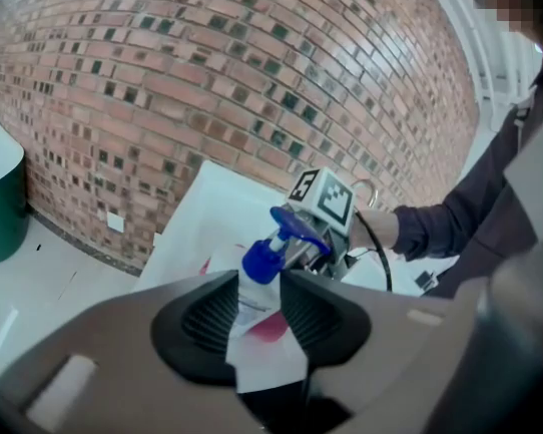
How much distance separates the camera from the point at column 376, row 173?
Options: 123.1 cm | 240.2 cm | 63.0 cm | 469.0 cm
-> 63.0 cm
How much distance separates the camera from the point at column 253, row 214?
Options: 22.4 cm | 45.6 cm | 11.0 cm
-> 45.6 cm
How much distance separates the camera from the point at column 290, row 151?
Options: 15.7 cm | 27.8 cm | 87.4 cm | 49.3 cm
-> 49.3 cm
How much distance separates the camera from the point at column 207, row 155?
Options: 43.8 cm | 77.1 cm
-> 43.8 cm
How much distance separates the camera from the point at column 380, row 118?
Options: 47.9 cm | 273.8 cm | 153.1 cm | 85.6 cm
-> 47.9 cm
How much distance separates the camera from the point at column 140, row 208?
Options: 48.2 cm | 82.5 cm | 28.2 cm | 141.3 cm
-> 48.2 cm
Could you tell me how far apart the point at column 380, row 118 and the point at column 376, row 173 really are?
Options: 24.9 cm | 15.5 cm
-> 24.9 cm
